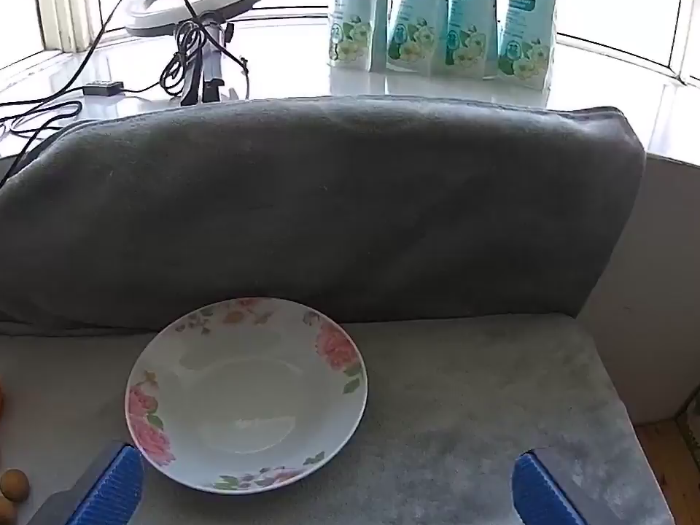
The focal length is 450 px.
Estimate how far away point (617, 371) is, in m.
0.486
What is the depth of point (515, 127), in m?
0.282
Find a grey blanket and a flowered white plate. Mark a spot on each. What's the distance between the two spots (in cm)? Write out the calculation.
Grey blanket: at (351, 208), depth ≈ 32.2 cm
Flowered white plate: at (246, 395), depth ≈ 34.3 cm
Difference in the image plane ≈ 16.2 cm
Depth difference = 34.3 - 32.2 = 2.1 cm
Straight-line distance = √(difference in the image plane² + depth difference²) = √(16.2² + 2.1²) = 16.3 cm
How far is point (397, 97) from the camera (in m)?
0.297
